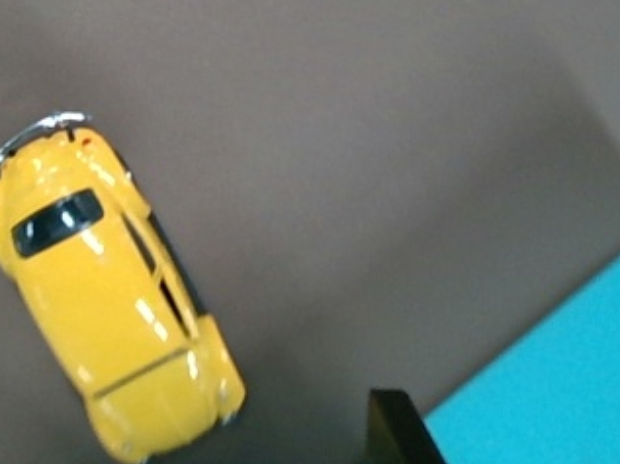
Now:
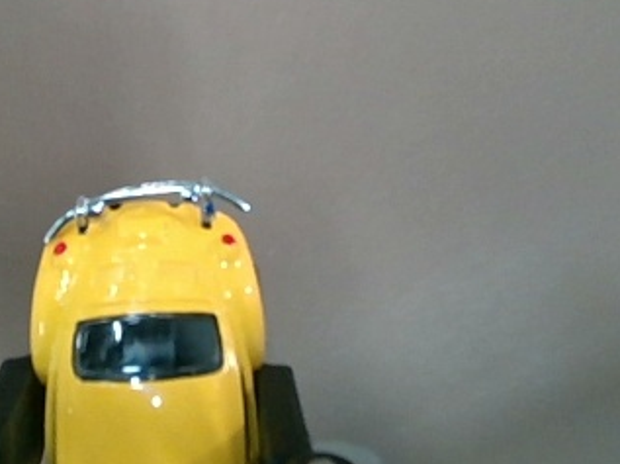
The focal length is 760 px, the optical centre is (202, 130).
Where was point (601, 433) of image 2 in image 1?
[540, 177]
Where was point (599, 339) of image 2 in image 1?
[521, 88]
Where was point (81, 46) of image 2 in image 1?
out of view
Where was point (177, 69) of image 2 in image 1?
out of view
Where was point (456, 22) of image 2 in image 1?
out of view
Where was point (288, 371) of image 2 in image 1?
on the gripper
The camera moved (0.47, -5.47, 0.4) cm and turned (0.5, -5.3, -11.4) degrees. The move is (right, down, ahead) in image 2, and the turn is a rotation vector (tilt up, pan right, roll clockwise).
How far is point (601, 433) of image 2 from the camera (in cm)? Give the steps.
Same point in image 1: (540, 177)
Lens distortion: small
Without the rotation = (540, 177) rotated by (-0.5, 5.3, 11.4) degrees = (610, 262)
Parallax in y = 262 - 433 = -171 px
Pixels from centre = 262 - 130 = 132 px
Depth = (focal length × move down - pixels from centre × move ahead) / parallax = (760 × (-5.47) - 132 × 0.4) / (-171) = (-4157.2 - 52.8) / (-171) = -4210 / (-171) = 24.6 cm
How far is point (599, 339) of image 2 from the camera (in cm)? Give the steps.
Same point in image 1: (521, 88)
Lens distortion: small
Without the rotation = (521, 88) rotated by (-0.5, 5.3, 11.4) degrees = (608, 167)
Parallax in y = 167 - 339 = -172 px
Pixels from centre = 167 - 130 = 37 px
Depth = (focal length × move down - pixels from centre × move ahead) / parallax = (760 × (-5.47) - 37 × 0.4) / (-172) = (-4157.2 - 14.8) / (-172) = -4172 / (-172) = 24.3 cm
